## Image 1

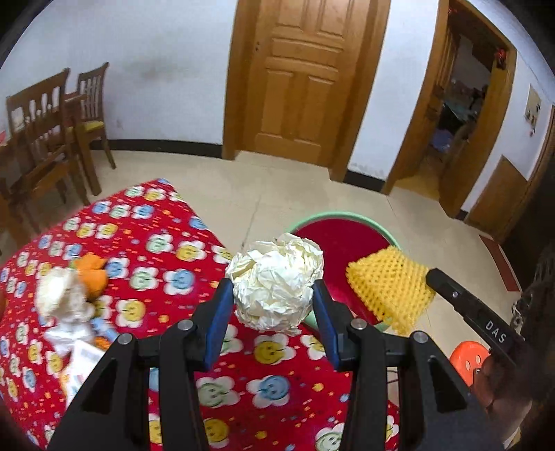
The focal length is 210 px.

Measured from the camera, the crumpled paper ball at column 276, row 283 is 10.4 cm away.
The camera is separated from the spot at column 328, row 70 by 121.9 cm.
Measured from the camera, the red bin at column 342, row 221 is 41.2 cm away.
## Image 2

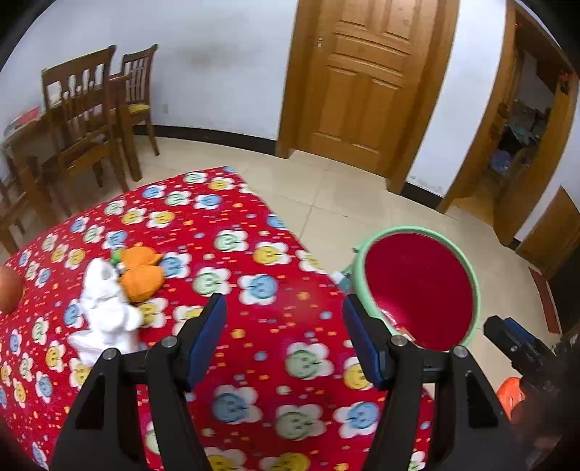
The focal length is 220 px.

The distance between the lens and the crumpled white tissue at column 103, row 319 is 12.6 cm.
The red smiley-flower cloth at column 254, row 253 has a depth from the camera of 24.9 cm.
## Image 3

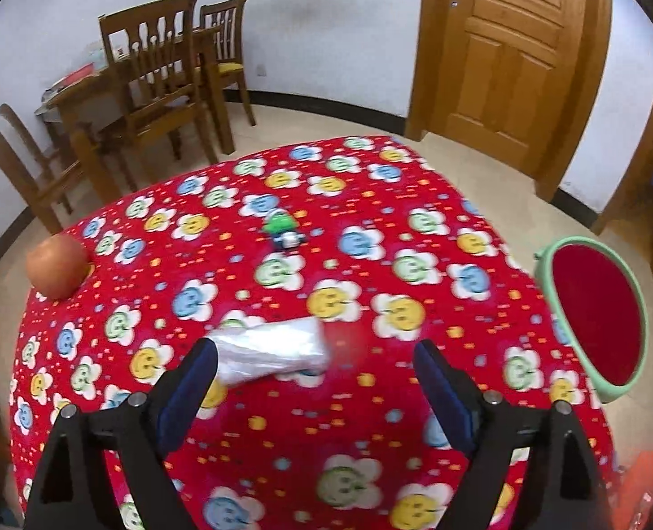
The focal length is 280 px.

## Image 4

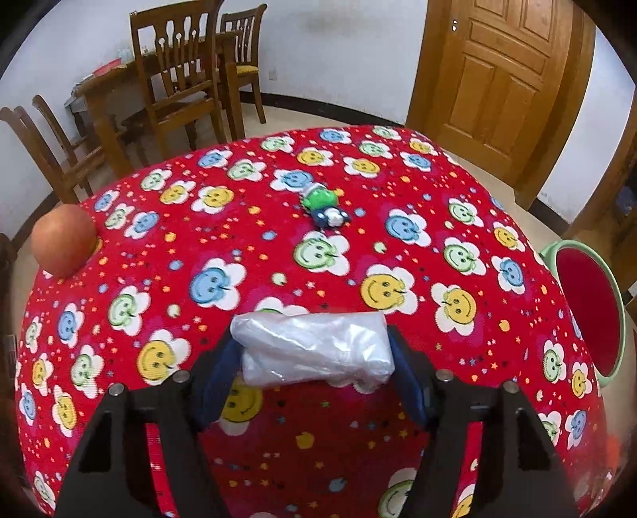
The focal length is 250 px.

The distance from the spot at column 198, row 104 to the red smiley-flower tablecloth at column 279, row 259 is 109.8 cm.
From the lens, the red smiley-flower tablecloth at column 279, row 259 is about 16.0 cm away.
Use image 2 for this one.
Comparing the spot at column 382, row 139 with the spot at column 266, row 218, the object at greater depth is the spot at column 382, row 139.
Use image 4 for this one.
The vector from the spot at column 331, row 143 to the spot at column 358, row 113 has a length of 152.0 cm.
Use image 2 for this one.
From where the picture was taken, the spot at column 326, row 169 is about 159.6 cm away.
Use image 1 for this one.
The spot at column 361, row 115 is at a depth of 123.4 cm.
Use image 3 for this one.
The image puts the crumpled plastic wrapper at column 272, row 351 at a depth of 15.0 cm.
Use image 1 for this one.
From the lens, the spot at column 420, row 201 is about 168.3 cm away.
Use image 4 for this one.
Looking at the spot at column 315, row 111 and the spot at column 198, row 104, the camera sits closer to the spot at column 198, row 104.
